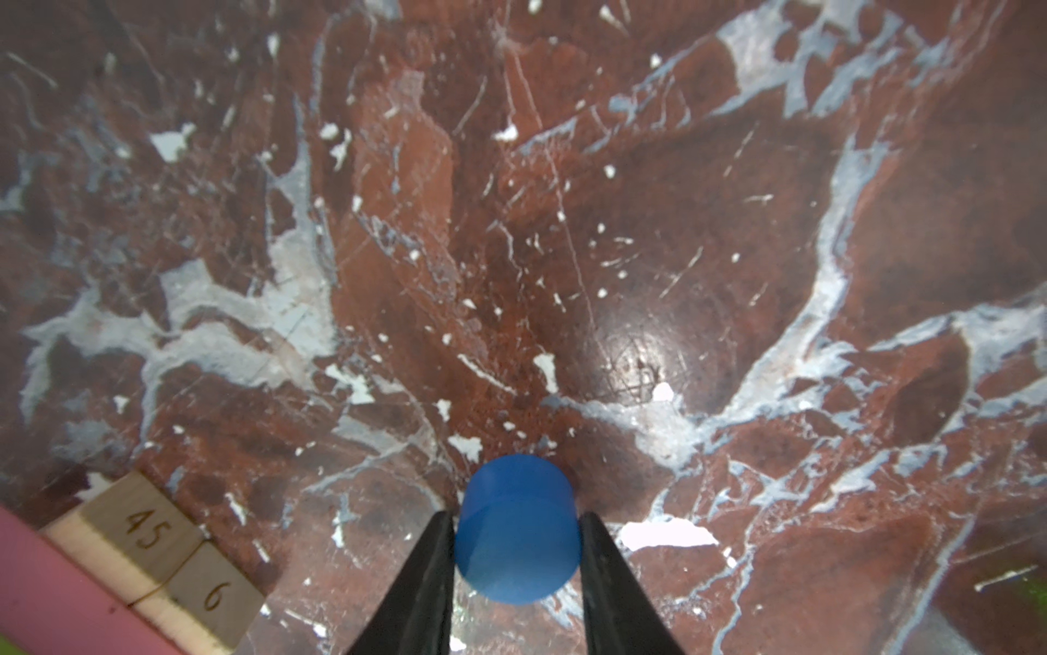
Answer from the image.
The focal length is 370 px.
Prompt: If every pixel's y is replaced by the image height minus y, which side of the pink bar does the blue disc land on, right or left?
(1) right
(2) left
Response: 1

Prompt: If this photo were mirrored left-to-right, would the pink bar then appear to the left of the blue disc?
(1) yes
(2) no
Response: 2

